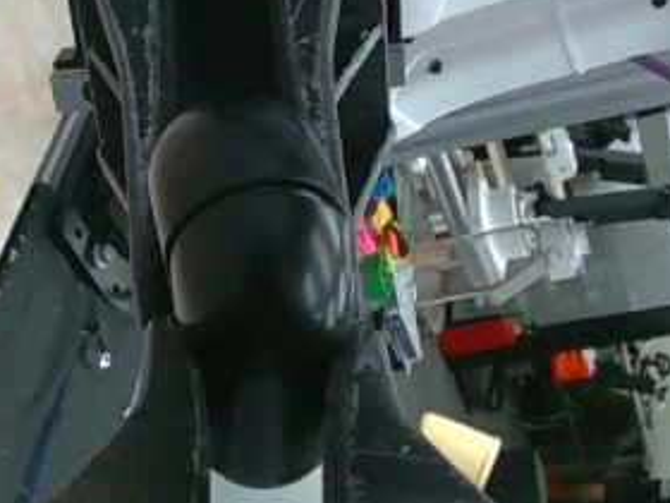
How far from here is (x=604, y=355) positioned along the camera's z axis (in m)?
5.986

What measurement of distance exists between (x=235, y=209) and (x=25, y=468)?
14.00 inches

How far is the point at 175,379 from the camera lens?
0.121 meters

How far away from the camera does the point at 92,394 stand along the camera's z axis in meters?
0.501

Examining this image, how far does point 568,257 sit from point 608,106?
33.5 cm

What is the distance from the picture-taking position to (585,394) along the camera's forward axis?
599.2 cm

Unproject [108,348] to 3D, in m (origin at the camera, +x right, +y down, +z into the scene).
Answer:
(-0.116, 0.049, 0.525)

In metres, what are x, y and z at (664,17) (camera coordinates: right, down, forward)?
(0.138, -0.099, 0.440)

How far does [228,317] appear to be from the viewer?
12.4cm

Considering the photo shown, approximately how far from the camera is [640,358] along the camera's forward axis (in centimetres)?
599.9

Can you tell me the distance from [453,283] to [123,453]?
1.129 metres

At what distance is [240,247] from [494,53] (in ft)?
1.200

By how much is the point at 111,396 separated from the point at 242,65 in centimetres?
37.6

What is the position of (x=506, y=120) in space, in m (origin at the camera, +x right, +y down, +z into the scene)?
(0.135, -0.105, 0.833)

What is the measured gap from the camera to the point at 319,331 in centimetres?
12.6

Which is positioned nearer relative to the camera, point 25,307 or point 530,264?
point 25,307

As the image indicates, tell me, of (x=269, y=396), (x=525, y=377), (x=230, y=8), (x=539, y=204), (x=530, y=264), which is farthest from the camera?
(x=525, y=377)

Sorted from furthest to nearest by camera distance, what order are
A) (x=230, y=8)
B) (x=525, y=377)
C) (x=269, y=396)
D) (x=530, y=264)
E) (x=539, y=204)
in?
(x=525, y=377) → (x=539, y=204) → (x=530, y=264) → (x=230, y=8) → (x=269, y=396)

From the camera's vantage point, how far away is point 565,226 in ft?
3.752

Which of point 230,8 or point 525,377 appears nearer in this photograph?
point 230,8

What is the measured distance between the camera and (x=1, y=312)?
0.449 meters

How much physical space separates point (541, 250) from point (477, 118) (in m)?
0.368
